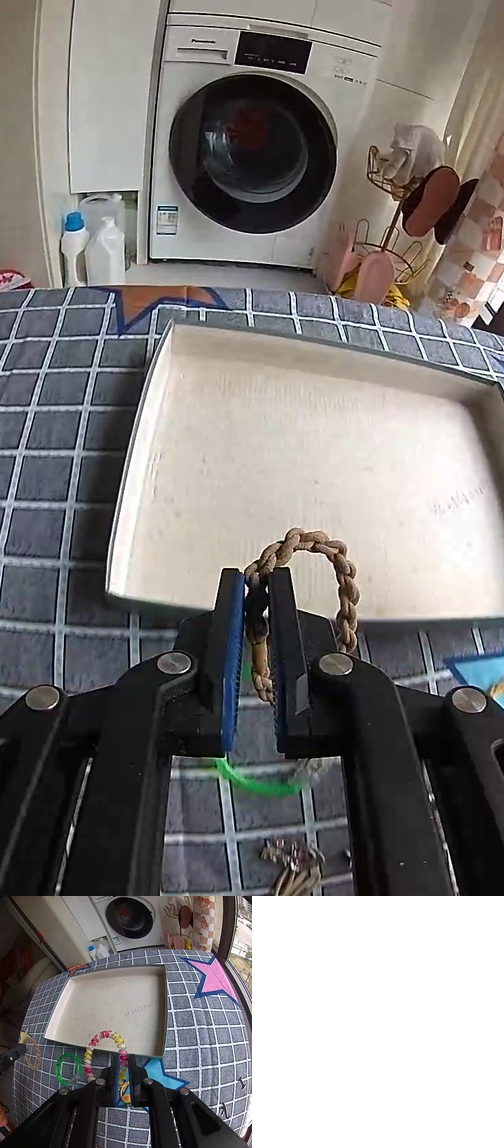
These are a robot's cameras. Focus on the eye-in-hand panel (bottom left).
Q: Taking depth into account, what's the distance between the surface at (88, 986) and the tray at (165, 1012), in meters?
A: About 0.236 meters apart.
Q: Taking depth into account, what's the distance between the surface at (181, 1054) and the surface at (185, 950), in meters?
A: About 0.320 meters apart.
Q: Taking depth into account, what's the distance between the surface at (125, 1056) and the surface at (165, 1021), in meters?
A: About 0.108 meters apart.
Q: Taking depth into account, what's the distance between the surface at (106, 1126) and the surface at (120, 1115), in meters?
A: About 0.041 meters apart.
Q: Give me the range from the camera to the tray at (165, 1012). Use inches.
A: About 8.2 inches.
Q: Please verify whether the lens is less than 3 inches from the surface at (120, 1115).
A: no
